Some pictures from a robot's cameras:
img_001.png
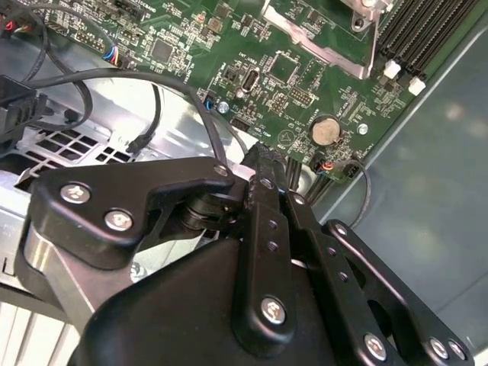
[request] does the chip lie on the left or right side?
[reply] left
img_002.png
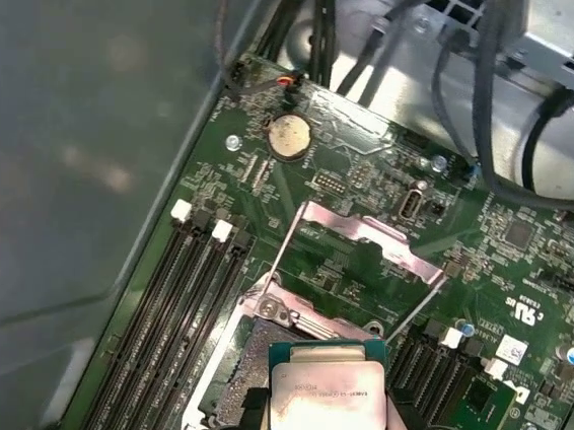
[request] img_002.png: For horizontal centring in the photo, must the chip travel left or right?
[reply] left
